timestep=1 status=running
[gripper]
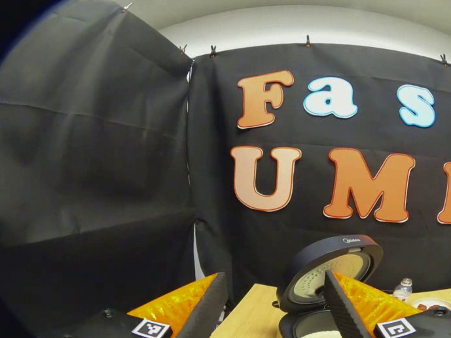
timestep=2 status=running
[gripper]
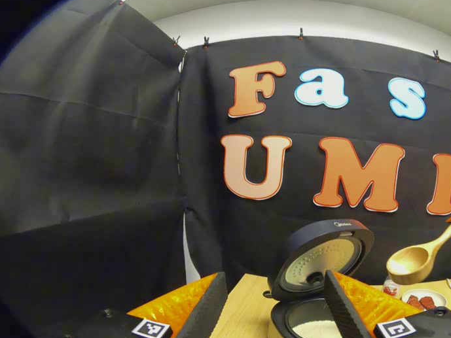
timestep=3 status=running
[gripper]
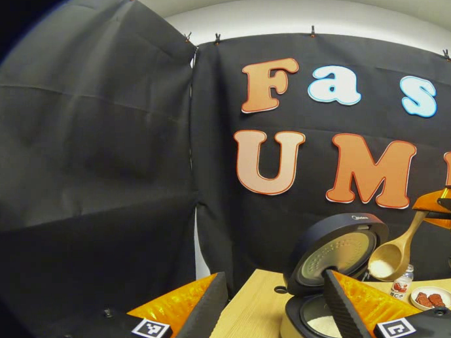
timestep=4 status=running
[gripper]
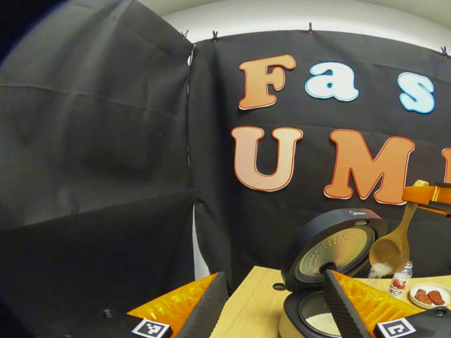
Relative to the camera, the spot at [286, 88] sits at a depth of 83 cm.
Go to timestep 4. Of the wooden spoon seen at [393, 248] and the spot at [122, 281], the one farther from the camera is the spot at [122, 281].
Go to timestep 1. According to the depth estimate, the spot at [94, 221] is 56 cm from the camera.
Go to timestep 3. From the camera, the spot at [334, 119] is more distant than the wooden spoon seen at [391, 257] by 48 cm.
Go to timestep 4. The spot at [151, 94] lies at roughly 81 cm from the camera.
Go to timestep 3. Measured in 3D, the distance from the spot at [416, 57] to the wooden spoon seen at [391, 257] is 108 cm.
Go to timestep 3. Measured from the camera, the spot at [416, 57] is 56 cm away.
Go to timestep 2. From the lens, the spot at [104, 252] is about 58 cm away.
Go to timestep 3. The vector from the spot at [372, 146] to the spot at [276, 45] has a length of 74 cm.
